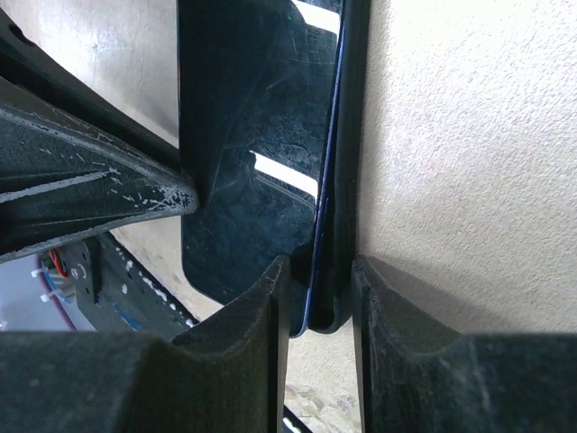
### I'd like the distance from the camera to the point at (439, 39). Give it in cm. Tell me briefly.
Looks like 10.5 cm.

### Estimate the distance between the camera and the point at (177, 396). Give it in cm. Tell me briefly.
Depth: 4.4 cm.

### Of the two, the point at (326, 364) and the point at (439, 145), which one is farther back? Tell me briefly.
The point at (326, 364) is more distant.

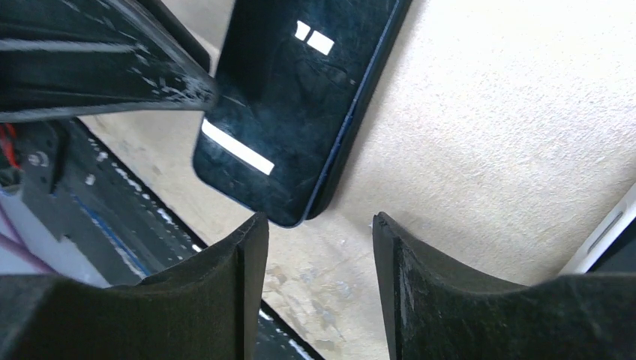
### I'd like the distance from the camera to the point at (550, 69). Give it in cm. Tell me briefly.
Looks like 11.9 cm.

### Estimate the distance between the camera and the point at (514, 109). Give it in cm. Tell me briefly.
Depth: 12.8 cm.

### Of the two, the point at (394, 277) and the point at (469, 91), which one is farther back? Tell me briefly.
The point at (469, 91) is more distant.

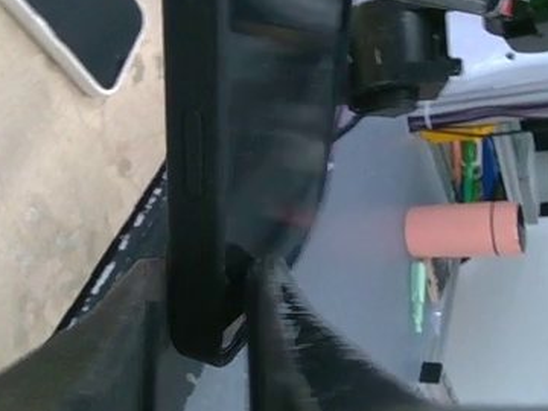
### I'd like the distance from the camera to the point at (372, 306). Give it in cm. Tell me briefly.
Looks like 72.3 cm.

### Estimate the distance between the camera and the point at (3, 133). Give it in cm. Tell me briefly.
Depth: 31.9 cm.

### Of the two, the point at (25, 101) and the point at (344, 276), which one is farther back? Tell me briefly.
The point at (344, 276) is more distant.

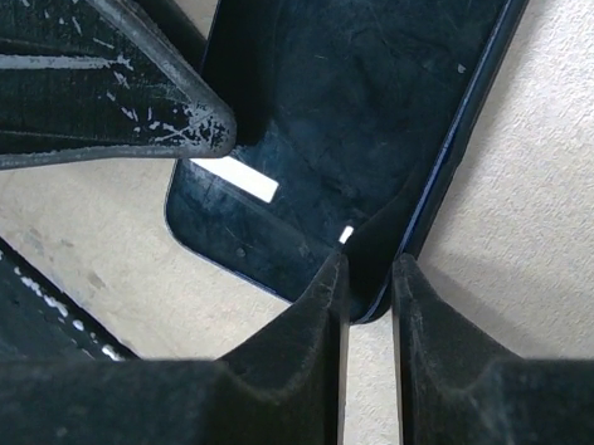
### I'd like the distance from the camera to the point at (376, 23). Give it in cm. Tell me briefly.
Looks like 13.2 cm.

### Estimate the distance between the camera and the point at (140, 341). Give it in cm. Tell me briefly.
Depth: 23.4 cm.

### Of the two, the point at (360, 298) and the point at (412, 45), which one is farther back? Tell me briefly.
The point at (360, 298) is more distant.

